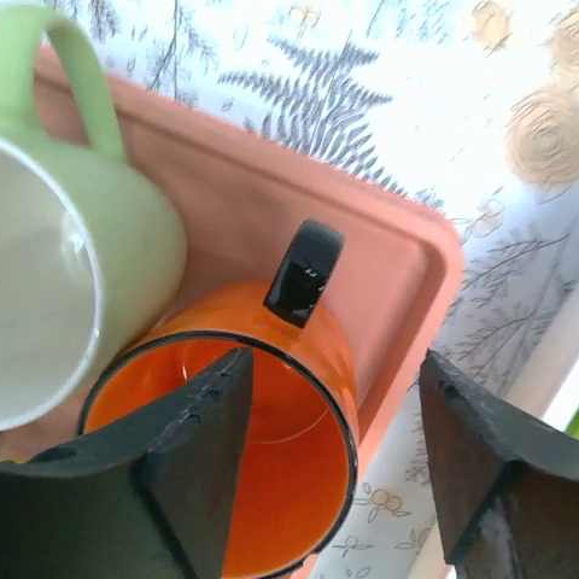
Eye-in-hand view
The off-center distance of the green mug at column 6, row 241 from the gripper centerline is one hundred twenty-five millimetres to the left.
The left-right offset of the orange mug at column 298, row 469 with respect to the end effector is sixteen millimetres to the left.
